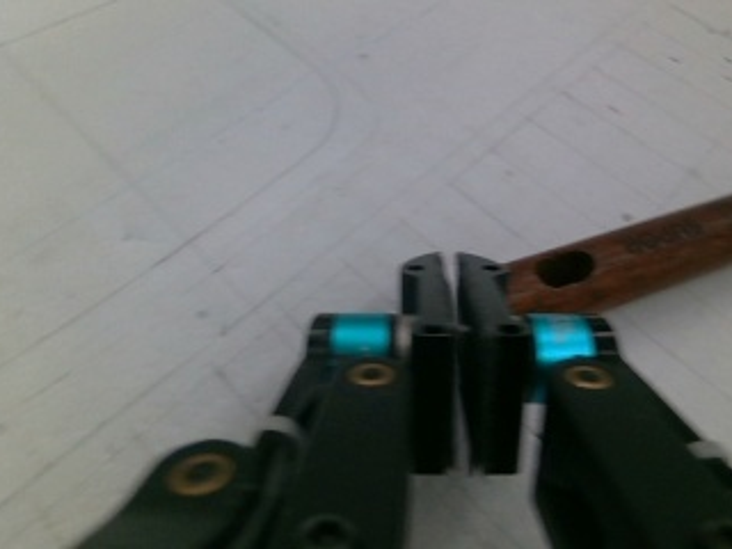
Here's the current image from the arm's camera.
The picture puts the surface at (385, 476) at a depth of five centimetres.
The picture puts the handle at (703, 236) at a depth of eleven centimetres.
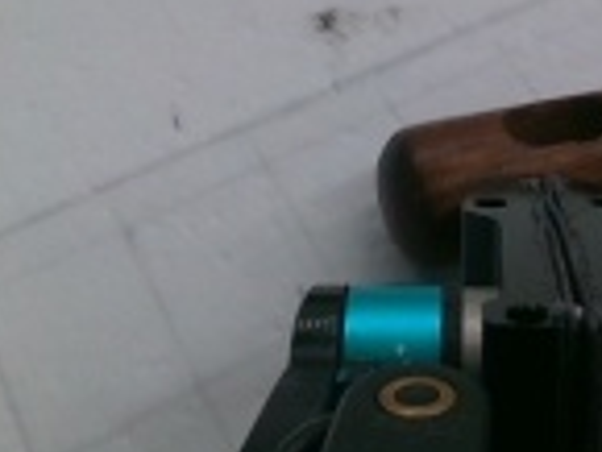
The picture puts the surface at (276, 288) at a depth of eleven centimetres.
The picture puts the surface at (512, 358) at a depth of seven centimetres.
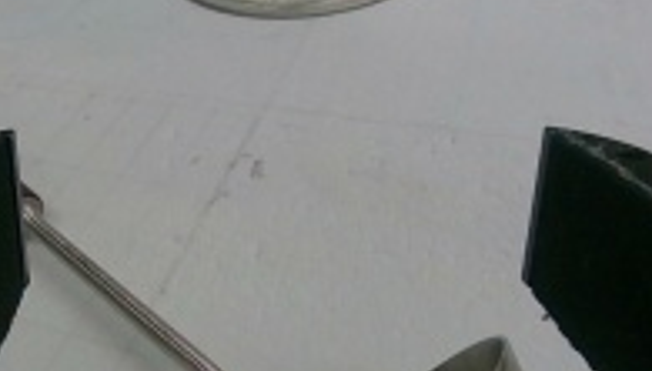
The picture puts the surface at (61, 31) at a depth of thirty-six centimetres.
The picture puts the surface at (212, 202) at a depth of twenty-six centimetres.
